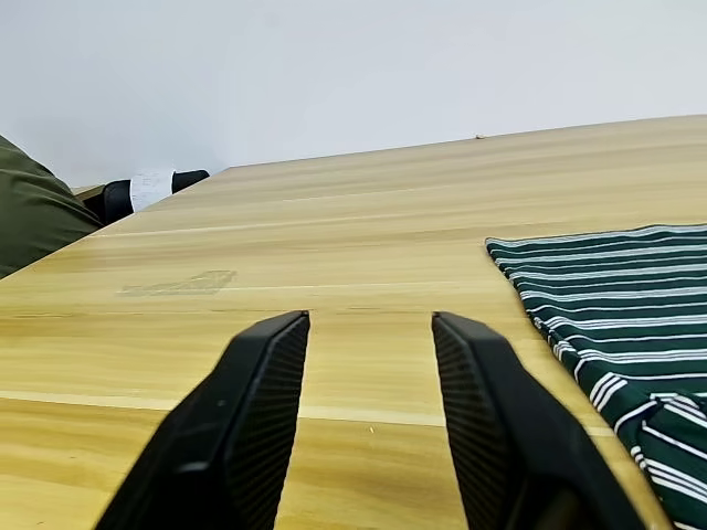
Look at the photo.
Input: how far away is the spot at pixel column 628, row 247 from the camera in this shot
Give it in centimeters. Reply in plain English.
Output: Roughly 31.6 cm from the viewpoint.
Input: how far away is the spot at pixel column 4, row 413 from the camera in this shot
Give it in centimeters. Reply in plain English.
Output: Roughly 23.9 cm from the viewpoint.
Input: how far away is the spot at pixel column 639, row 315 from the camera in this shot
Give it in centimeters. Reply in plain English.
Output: Roughly 23.5 cm from the viewpoint.
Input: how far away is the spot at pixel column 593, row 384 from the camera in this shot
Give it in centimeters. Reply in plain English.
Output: Roughly 18.5 cm from the viewpoint.
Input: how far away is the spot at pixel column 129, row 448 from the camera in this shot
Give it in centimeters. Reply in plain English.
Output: Roughly 20.4 cm from the viewpoint.
